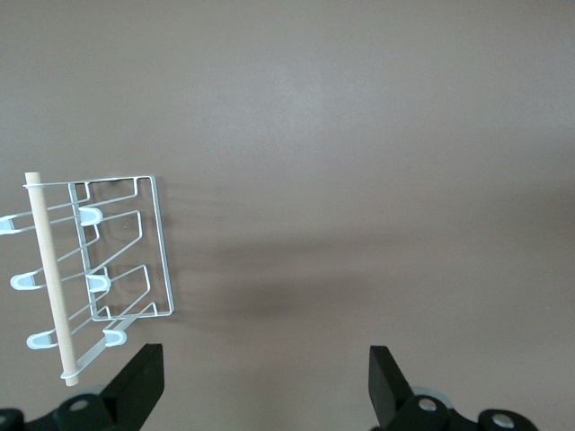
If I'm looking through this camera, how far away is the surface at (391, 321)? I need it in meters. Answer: about 0.576 m
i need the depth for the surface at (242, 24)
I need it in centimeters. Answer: about 50.2 cm
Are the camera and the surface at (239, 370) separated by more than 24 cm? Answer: yep
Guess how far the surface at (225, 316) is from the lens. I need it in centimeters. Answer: about 57.8 cm
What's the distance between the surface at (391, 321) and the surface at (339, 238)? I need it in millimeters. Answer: about 168 mm
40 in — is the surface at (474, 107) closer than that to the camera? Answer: yep
